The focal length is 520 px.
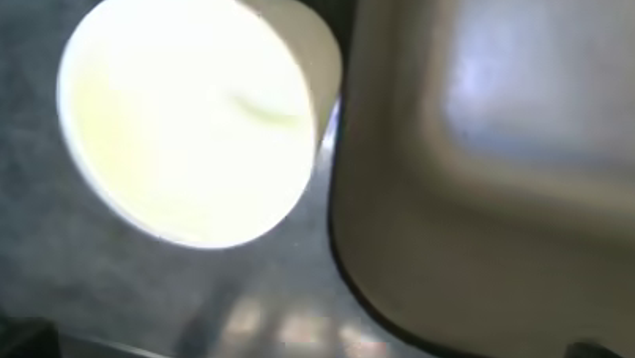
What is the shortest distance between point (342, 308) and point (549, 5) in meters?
0.246

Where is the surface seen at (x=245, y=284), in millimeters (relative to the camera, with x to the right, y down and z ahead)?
(-38, 55, 270)

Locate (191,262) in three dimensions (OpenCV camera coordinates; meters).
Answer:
(-0.067, 0.044, 0.272)

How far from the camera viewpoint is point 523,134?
1.255 ft

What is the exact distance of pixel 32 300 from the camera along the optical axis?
312mm

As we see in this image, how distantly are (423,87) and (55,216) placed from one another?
0.255 metres

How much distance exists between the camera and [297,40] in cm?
14.4

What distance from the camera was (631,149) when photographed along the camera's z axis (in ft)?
1.217

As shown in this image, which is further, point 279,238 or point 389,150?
point 389,150

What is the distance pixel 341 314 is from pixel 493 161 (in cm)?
19.3

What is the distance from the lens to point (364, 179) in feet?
1.048

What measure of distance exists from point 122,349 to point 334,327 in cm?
13.8

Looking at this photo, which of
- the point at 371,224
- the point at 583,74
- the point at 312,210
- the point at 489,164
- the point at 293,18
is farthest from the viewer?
the point at 489,164

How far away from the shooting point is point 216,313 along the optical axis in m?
0.283

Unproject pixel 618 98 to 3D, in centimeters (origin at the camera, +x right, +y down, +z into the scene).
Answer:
(20.9, -5.6, 36.0)

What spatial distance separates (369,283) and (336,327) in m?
0.029

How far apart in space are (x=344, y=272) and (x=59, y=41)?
0.568ft

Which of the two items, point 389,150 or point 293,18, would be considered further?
point 389,150

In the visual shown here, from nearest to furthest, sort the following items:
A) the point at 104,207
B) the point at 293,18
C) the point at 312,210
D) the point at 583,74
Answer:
1. the point at 293,18
2. the point at 312,210
3. the point at 104,207
4. the point at 583,74

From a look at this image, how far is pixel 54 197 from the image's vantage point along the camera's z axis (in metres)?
0.276

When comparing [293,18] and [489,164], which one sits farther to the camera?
[489,164]

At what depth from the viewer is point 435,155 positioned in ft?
1.286

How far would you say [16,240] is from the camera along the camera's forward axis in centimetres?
29.6
